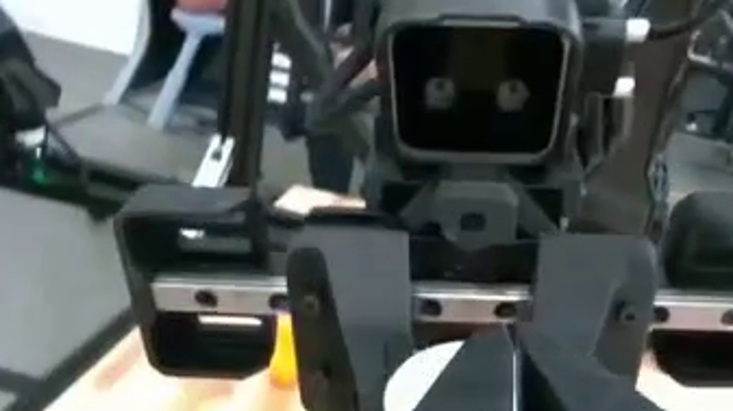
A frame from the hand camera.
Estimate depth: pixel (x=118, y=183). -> 76.4 cm
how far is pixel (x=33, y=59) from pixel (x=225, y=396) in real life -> 42.9 cm
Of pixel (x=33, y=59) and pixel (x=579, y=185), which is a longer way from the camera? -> pixel (x=33, y=59)
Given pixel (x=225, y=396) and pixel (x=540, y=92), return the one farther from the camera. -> pixel (x=225, y=396)
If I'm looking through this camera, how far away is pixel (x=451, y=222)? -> 18.1 cm
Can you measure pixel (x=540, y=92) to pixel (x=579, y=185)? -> 2.8 cm
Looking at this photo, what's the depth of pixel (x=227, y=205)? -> 18.3 cm
